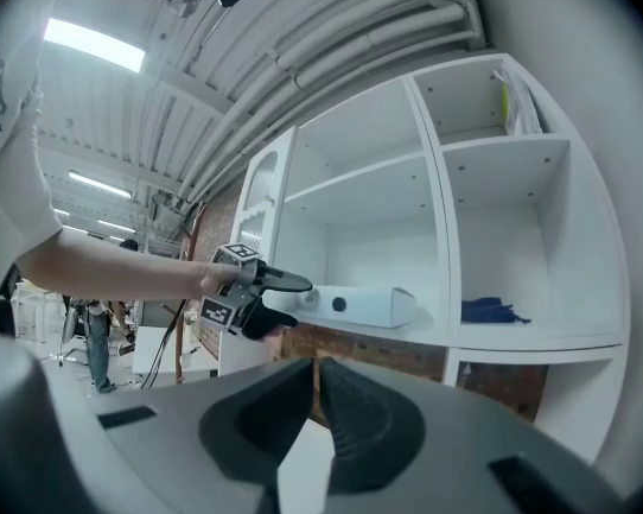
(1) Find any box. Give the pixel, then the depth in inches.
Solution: (363, 304), 10.9 inches
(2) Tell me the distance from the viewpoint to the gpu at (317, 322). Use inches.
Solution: Not visible.
